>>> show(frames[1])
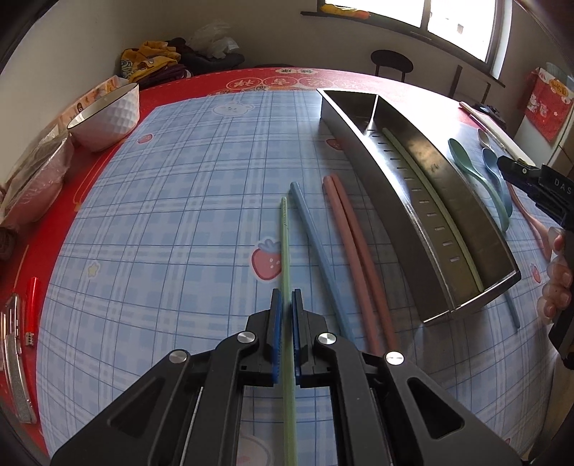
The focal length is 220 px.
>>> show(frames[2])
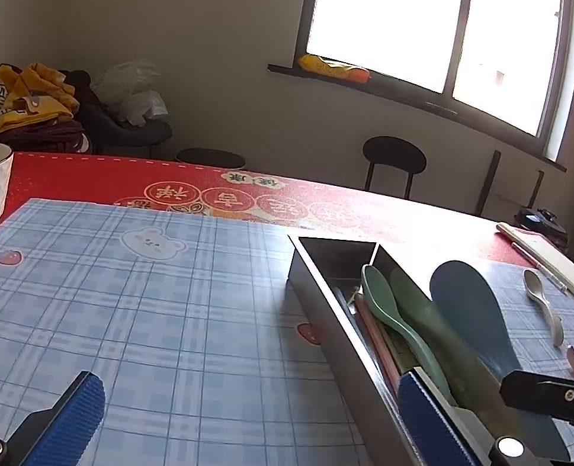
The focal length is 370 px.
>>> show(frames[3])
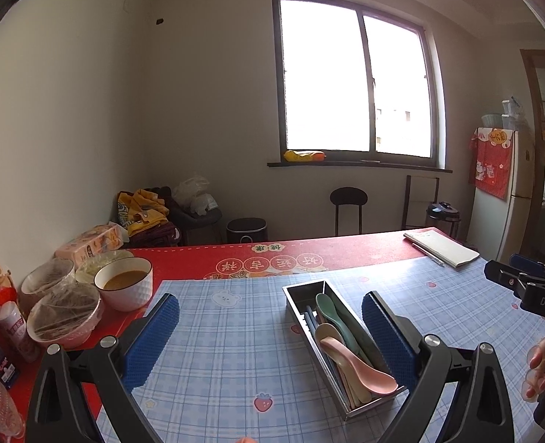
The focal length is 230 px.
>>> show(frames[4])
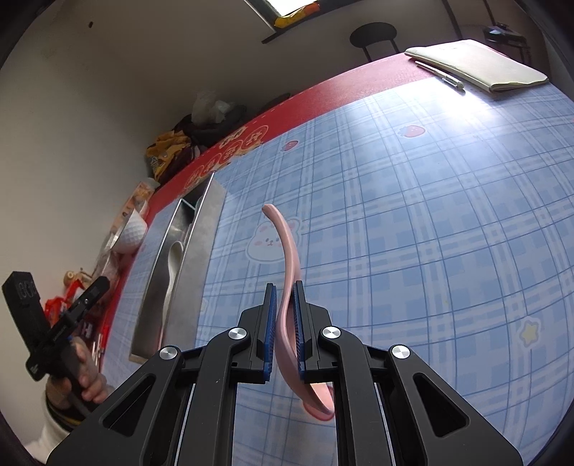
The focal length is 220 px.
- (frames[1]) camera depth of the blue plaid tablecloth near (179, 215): 17.2 cm
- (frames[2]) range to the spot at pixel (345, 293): 31.7 cm
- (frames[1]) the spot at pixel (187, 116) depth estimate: 28.1 cm
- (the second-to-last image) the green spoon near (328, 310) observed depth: 39.2 cm
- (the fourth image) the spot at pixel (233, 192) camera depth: 33.6 cm
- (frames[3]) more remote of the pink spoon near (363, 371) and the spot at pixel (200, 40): the spot at pixel (200, 40)
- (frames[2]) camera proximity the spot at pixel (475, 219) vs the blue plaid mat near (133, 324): the blue plaid mat near (133, 324)
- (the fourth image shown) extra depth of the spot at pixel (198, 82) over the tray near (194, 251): 77.4 cm
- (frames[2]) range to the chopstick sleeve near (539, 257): 53.8 cm
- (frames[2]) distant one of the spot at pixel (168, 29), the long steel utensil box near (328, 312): the spot at pixel (168, 29)
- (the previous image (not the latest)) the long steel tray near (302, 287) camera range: 43.7 cm
